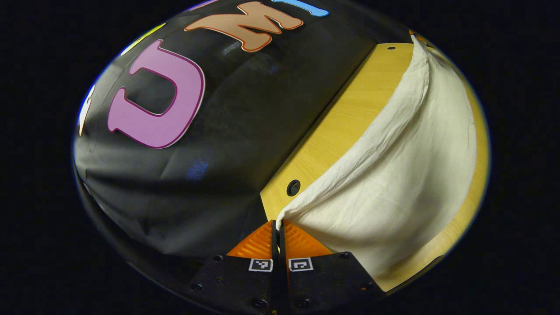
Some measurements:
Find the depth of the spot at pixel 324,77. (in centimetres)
35.5 cm or so.
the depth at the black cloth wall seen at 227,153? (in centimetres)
Approximately 35.0 cm.
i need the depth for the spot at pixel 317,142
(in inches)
Depth: 16.5 in.
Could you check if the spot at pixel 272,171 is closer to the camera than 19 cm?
no
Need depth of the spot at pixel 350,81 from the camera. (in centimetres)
It's 41.0 cm away.
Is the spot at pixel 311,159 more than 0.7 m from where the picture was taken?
no
